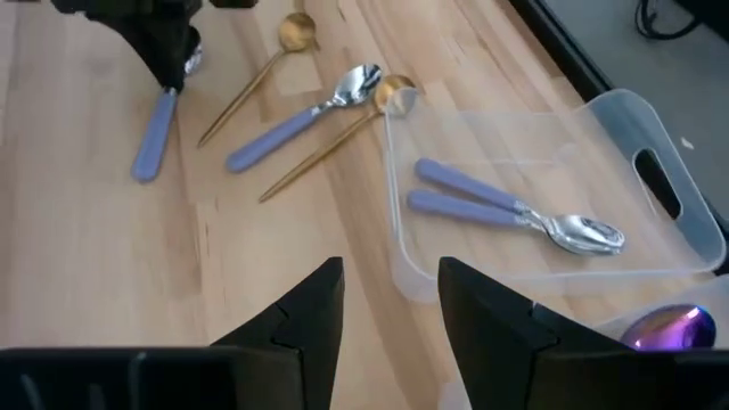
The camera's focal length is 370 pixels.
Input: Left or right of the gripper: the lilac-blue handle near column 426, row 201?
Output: Right
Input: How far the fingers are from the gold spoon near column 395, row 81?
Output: About 26.7 centimeters
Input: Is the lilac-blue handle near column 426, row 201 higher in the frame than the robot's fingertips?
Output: Yes
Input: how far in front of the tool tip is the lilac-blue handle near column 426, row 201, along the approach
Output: About 18.3 centimeters
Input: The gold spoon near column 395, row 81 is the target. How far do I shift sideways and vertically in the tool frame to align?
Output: Right: 2.0 centimeters, up: 4.5 centimeters
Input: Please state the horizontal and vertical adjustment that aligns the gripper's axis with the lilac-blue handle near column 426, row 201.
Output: Right: 4.0 centimeters, down: 4.4 centimeters
